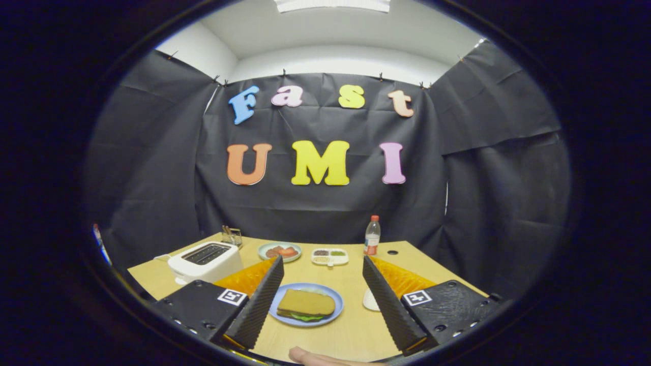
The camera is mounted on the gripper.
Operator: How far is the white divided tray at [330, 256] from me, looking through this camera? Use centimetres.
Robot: 66.8 centimetres.
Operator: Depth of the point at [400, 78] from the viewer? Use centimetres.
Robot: 100.5 centimetres.
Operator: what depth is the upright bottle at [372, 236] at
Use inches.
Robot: 25.5 inches.
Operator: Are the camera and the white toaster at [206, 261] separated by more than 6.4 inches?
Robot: Yep.
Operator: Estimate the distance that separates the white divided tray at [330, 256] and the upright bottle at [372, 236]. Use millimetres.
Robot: 214 millimetres.
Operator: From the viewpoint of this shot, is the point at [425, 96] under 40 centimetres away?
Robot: Nope.
